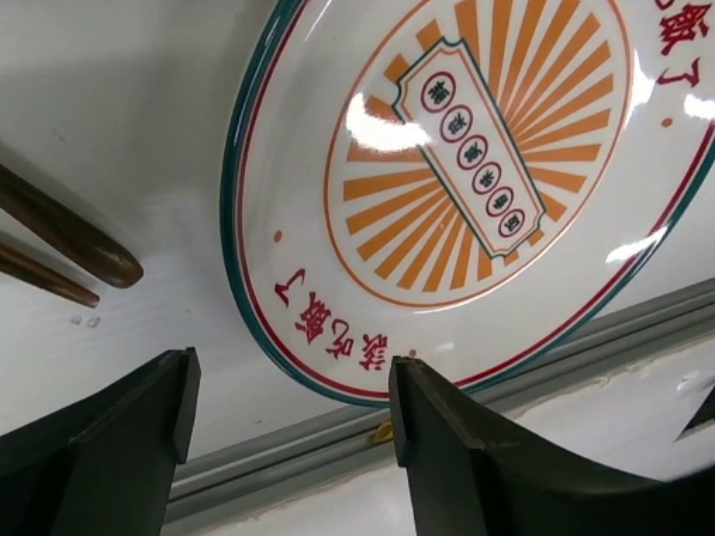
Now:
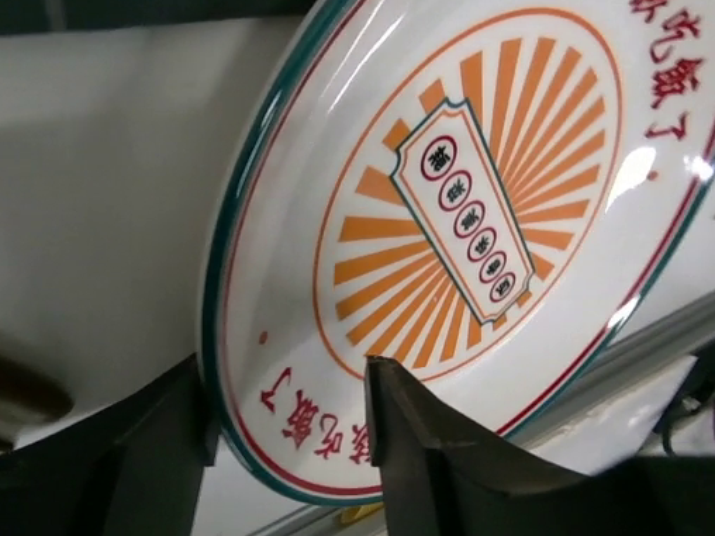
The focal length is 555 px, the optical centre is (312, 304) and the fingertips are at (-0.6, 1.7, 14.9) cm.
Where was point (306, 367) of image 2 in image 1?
[318, 273]
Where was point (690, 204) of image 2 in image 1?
[707, 150]
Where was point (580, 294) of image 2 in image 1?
[596, 238]
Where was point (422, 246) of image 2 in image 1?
[427, 174]
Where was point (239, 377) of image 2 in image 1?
[256, 265]
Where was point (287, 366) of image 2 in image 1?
[301, 268]
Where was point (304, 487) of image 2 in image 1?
[316, 378]
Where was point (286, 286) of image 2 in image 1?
[298, 196]
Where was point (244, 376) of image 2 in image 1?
[260, 265]
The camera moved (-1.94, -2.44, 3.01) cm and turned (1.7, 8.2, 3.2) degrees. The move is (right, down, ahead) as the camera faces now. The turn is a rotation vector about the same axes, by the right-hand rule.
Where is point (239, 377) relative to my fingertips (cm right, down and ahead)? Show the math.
Same point in image 1: (256, 265)
Lens distortion: small
Without the rotation = (256, 265) rotated by (-1.7, -8.2, -3.2) degrees = (173, 286)
Parallax in y = 286 - 377 = -91 px
Pixels from centre = 286 - 304 = -18 px
Depth = (focal length × move down - pixels from centre × move ahead) / parallax = (555 × (-2.44) - (-18) × 3.01) / (-91) = (-1354.2 - (-54.18)) / (-91) = -1300.02 / (-91) = 14.3 cm
Right of the camera = (x - centre x) × depth / focal length = (239 - 312) × 14.3 / 555 = -1.9 cm
Down from the camera = (y - centre y) × depth / focal length = (377 - 304) × 14.3 / 555 = 1.9 cm
From the fingertips = (right, down, depth) - fingertips = (-1.9, 1.9, 14.3) - (-0.6, 1.7, 14.9) = (-1.3, 0.2, -0.6) cm
Would closing now pinch that exact spot? yes
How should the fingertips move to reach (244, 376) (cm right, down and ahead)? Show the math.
Same point in image 1: (260, 265)
Lens distortion: small
Without the rotation = (260, 265) rotated by (-1.7, -8.2, -3.2) degrees = (177, 286)
Parallax in y = 286 - 376 = -90 px
Pixels from centre = 286 - 304 = -18 px
Depth = (focal length × move down - pixels from centre × move ahead) / parallax = (555 × (-2.44) - (-18) × 3.01) / (-90) = (-1354.2 - (-54.18)) / (-90) = -1300.02 / (-90) = 14.4 cm
Right of the camera = (x - centre x) × depth / focal length = (244 - 312) × 14.4 / 555 = -1.8 cm
Down from the camera = (y - centre y) × depth / focal length = (376 - 304) × 14.4 / 555 = 1.9 cm
From the fingertips = (right, down, depth) - fingertips = (-1.8, 1.9, 14.4) - (-0.6, 1.7, 14.9) = (-1.2, 0.2, -0.5) cm
Would closing now pinch that exact spot? yes
